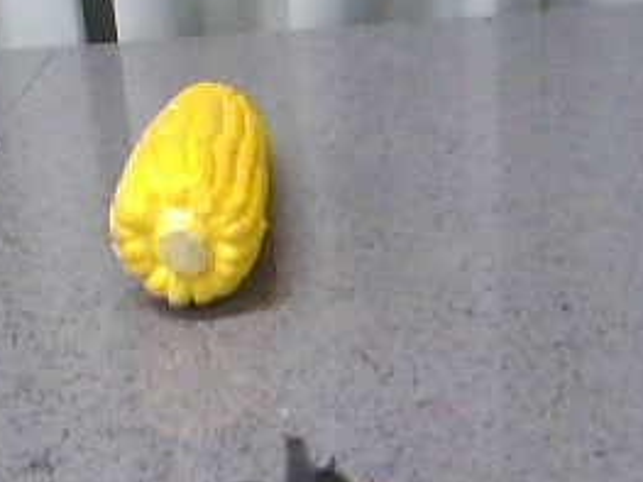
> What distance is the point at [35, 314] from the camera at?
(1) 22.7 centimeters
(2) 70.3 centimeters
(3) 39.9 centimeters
3
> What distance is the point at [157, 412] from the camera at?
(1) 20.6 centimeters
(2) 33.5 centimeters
2
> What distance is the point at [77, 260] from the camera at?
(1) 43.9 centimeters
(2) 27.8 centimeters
1
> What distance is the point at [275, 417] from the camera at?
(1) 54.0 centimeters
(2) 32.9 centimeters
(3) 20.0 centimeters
2
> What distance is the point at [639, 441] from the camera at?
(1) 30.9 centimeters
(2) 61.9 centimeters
1
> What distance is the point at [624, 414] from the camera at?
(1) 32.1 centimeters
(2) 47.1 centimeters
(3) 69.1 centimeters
1
